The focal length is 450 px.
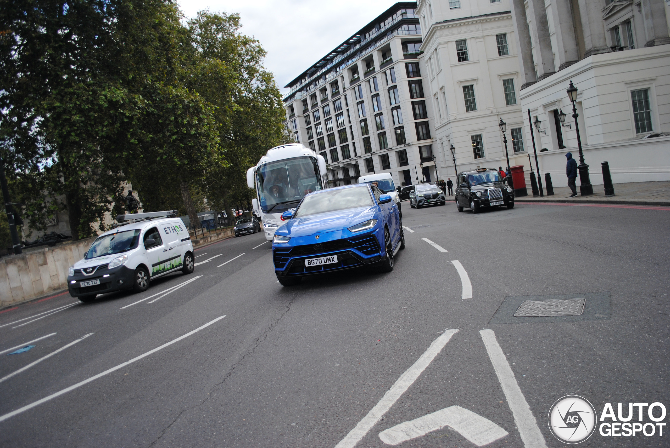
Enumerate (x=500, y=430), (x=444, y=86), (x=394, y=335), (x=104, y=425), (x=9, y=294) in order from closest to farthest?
1. (x=500, y=430)
2. (x=104, y=425)
3. (x=394, y=335)
4. (x=9, y=294)
5. (x=444, y=86)

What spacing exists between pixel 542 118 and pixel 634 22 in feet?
22.8

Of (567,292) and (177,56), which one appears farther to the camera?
(177,56)

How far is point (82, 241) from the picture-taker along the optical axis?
59.1 ft

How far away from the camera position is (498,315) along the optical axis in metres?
4.80

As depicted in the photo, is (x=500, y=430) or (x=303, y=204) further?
(x=303, y=204)

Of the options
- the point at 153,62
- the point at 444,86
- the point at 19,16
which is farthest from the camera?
the point at 444,86

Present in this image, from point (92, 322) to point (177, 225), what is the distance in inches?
252

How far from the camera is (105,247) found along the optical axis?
12086 millimetres

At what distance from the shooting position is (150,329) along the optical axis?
6.89 meters

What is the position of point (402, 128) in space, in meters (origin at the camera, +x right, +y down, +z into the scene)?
(10.95, -15.56, 73.94)

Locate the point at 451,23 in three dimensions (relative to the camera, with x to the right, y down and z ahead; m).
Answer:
(10.64, -18.41, 41.56)

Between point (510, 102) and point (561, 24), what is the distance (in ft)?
60.3

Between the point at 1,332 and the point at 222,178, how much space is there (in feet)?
114

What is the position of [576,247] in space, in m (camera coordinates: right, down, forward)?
(4.28, 0.41, 8.02)

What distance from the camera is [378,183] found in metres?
28.9

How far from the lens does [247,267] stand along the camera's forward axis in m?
12.9

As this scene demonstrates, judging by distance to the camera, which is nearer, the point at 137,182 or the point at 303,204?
the point at 303,204

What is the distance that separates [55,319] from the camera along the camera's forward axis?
9727mm

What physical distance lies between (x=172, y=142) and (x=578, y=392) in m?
21.0

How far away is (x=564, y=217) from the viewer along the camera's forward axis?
12.7 m

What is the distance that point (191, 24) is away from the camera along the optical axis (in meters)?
38.5

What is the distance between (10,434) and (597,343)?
16.1 ft
